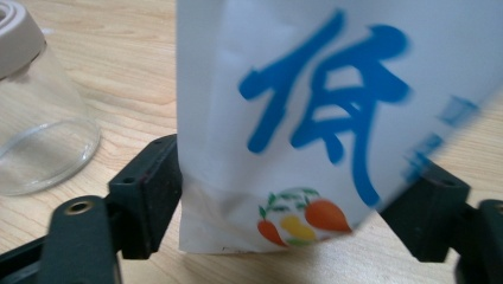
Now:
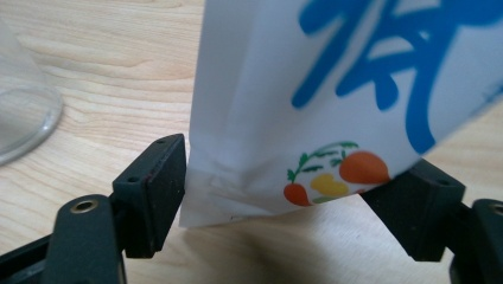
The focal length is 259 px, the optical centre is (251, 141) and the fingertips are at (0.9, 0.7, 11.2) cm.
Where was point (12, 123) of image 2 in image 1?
[57, 152]
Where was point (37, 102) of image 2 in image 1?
[79, 133]
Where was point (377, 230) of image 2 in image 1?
out of view
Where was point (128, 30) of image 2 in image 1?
[164, 69]
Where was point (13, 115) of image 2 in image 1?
[59, 144]
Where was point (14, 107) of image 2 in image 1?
[61, 136]
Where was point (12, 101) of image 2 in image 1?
[60, 131]
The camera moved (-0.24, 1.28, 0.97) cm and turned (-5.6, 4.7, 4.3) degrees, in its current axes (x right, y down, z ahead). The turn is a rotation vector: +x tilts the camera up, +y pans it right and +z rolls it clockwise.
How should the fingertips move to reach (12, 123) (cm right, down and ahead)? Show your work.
Same point in image 1: (57, 152)
Lens distortion: small
With the camera's turn undone = (57, 152) rotated by (5.6, -4.7, -4.3) degrees = (23, 143)
Parallax in y = 143 - 123 = 20 px
Pixels from centre = 143 - 141 = 2 px
Depth = (focal length · move down - pixels from centre · move ahead) / parallax = (259 · 1.28 - 2 · 0.97) / 20 = (331.52 - 1.94) / 20 = 329.58 / 20 = 16.5 cm
Right of the camera ≈ -15.4 cm
Down from the camera ≈ -1.2 cm
Offset = (right, down, depth) - fingertips = (-15.4, -1.2, 16.5) - (0.9, 0.7, 11.2) = (-16.3, -1.9, 5.3) cm
If I closed now, would that point be between the fingertips? no
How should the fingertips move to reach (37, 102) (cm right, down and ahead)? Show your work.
Same point in image 1: (79, 133)
Lens distortion: small
With the camera's turn undone = (79, 133) rotated by (5.6, -4.7, -4.3) degrees = (44, 121)
Parallax in y = 121 - 102 = 19 px
Pixels from centre = 121 - 141 = -20 px
Depth = (focal length · move down - pixels from centre · move ahead) / parallax = (259 · 1.28 - (-20) · 0.97) / 19 = (331.52 - (-19.4)) / 19 = 350.92 / 19 = 18.5 cm
Right of the camera ≈ -15.5 cm
Down from the camera ≈ -2.9 cm
Offset = (right, down, depth) - fingertips = (-15.5, -2.9, 18.5) - (0.9, 0.7, 11.2) = (-16.4, -3.6, 7.3) cm
If I closed now, would that point be between the fingertips? no
